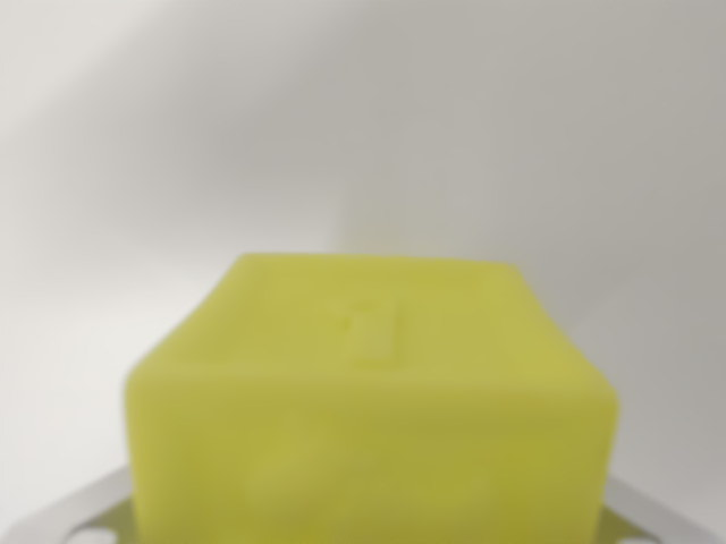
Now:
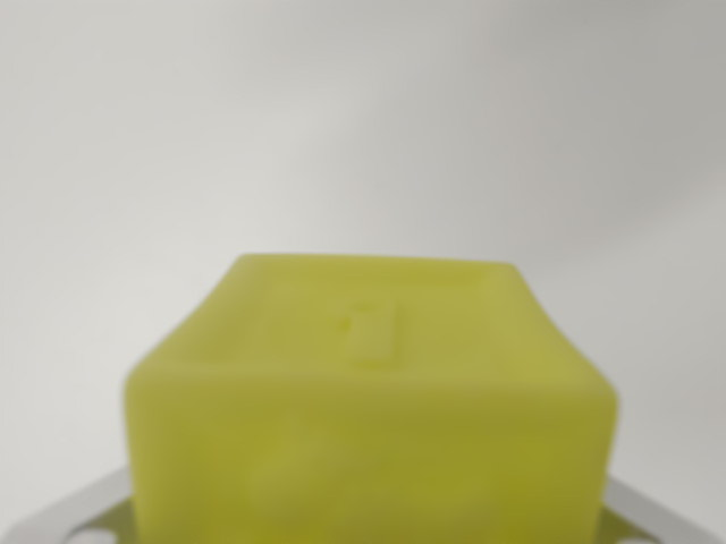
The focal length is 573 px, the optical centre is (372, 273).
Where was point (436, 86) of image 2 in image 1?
[511, 65]
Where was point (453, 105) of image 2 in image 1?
[551, 112]
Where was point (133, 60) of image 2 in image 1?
out of view
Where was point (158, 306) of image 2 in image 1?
out of view
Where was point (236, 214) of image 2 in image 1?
[51, 358]
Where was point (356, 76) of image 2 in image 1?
[315, 40]
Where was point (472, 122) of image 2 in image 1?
[597, 152]
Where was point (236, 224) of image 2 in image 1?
[52, 379]
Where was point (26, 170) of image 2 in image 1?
out of view
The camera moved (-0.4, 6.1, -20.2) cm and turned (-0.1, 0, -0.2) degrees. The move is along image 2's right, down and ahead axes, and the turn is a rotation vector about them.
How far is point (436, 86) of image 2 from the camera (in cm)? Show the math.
Match in image 1: (511, 65)
Lens distortion: small
With the camera's turn undone = (511, 65) rotated by (0.1, 0, 0.2) degrees = (512, 64)
Disparity in x = 512 - 436 = 76 px
Pixels from centre = 512 - 372 = 140 px
Depth = (focal length * move right - pixels from centre * move ahead) / disparity = (573 * (-0.4) - 140 * (-20.2)) / 76 = (-229.2 - (-2828)) / 76 = 2598.8 / 76 = 34.2 cm
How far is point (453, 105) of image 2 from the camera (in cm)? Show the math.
Match in image 1: (551, 112)
Lens distortion: small
With the camera's turn undone = (551, 112) rotated by (0.1, 0, 0.2) degrees = (552, 112)
Disparity in x = 552 - 453 = 99 px
Pixels from centre = 552 - 372 = 180 px
Depth = (focal length * move right - pixels from centre * move ahead) / disparity = (573 * (-0.4) - 180 * (-20.2)) / 99 = (-229.2 - (-3636)) / 99 = 3406.8 / 99 = 34.4 cm
